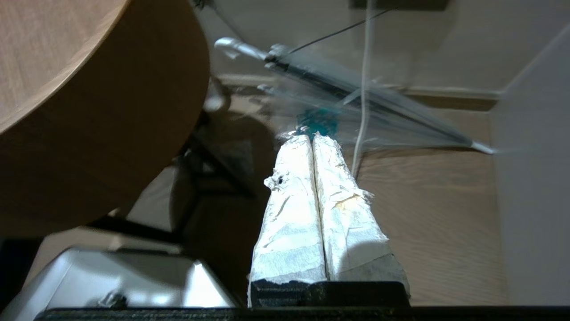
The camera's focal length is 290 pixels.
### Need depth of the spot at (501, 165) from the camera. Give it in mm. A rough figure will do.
709

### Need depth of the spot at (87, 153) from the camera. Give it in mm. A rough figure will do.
247

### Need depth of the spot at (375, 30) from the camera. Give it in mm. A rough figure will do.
602

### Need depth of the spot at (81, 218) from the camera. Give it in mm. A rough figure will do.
310

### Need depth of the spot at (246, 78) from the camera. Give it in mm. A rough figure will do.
847

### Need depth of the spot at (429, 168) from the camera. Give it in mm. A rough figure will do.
757

